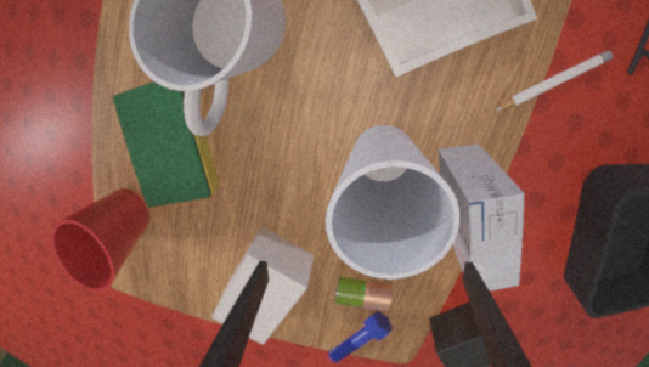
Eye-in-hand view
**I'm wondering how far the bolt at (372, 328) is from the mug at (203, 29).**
11.9 inches

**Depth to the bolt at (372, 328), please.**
13.2 inches

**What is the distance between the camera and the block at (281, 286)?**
11.5 inches

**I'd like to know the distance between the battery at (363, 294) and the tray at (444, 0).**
9.9 inches

